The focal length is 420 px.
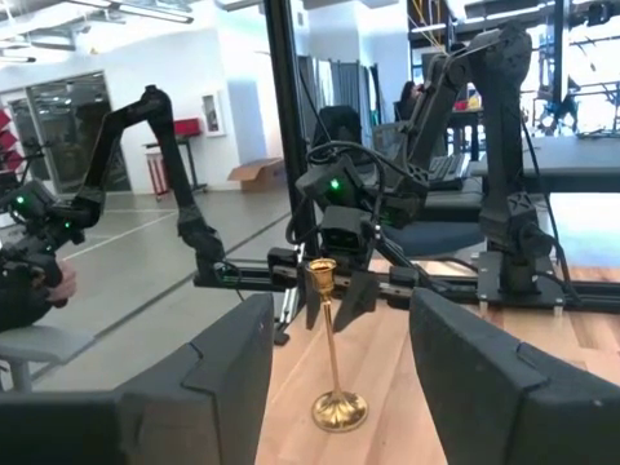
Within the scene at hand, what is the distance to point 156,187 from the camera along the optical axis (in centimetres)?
609.5

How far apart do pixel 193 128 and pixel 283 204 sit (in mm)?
1801

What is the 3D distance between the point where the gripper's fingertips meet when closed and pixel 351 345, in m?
0.55

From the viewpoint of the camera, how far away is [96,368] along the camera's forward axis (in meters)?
2.20

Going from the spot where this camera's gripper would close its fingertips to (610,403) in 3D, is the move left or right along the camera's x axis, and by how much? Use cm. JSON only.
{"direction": "right", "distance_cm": 2.5}

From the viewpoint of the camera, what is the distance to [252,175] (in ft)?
18.67

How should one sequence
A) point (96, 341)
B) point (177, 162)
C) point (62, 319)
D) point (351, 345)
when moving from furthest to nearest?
point (62, 319) → point (96, 341) → point (177, 162) → point (351, 345)

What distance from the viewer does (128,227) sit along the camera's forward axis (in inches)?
197.85

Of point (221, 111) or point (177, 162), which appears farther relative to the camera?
point (221, 111)

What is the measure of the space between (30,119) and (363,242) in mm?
6296

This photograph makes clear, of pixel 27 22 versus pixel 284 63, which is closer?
pixel 284 63

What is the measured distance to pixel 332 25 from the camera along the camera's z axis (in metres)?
4.79

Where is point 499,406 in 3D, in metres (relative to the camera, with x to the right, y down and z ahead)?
(0.031, 0.028, 0.067)

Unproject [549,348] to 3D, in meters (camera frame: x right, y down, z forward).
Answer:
(0.327, 0.158, 0.568)

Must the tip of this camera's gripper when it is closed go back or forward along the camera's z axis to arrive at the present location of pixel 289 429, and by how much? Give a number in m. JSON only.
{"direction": "forward", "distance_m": 0.375}

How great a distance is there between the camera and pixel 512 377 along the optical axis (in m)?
0.06

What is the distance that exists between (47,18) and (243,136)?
271.1 cm

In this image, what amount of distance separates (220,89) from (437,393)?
5.87 m

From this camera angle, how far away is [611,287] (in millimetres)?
675

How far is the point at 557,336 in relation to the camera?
0.59 m

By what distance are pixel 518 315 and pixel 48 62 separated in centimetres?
642.9

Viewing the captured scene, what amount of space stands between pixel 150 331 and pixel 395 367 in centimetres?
227.2

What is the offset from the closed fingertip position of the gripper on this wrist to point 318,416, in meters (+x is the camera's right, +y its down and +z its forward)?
(0.000, 0.200, 0.385)

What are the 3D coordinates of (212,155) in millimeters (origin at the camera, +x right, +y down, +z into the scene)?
(-1362, -1071, 5820)

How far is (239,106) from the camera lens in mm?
5613

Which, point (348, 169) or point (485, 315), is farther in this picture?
point (485, 315)

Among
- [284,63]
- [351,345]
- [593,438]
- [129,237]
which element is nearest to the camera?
[593,438]
